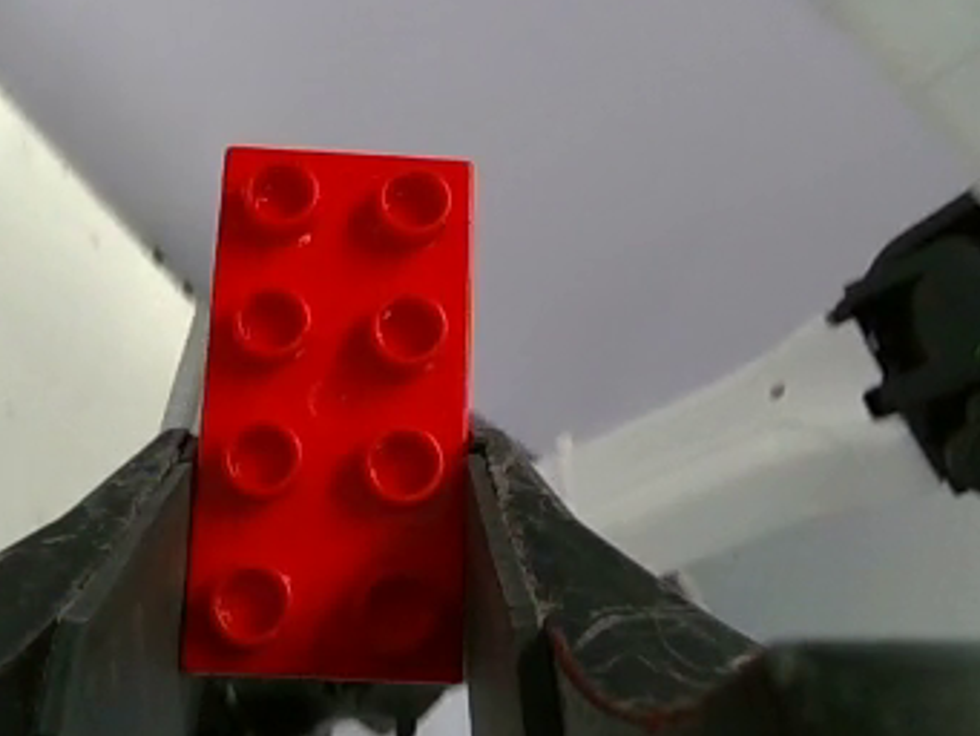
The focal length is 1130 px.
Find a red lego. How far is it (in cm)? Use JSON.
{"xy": [326, 530], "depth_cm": 13.8}
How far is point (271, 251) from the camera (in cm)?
14.9
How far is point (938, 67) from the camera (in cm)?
30.5
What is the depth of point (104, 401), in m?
0.585
